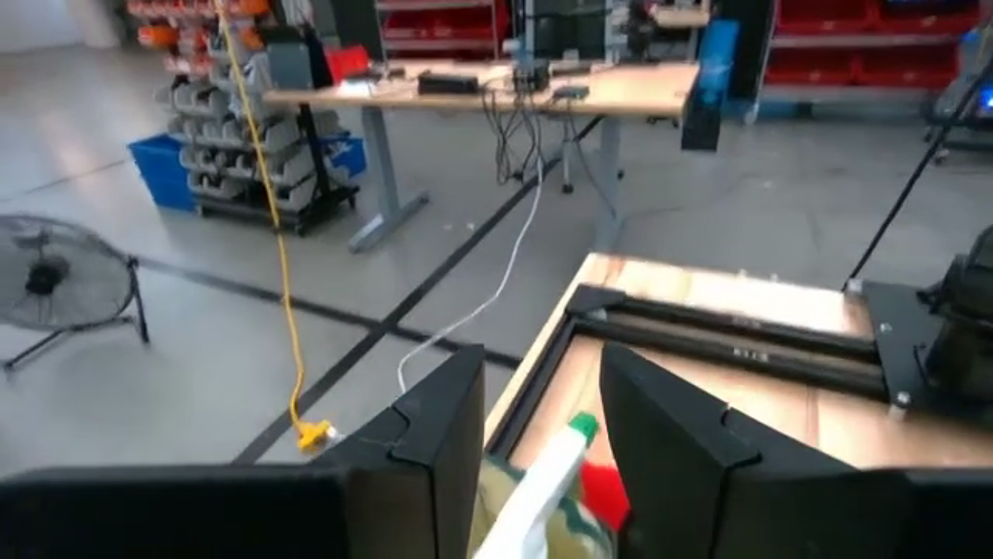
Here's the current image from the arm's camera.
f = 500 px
The distance from the fingertips to the bottle located at 536,502 is 144 mm.
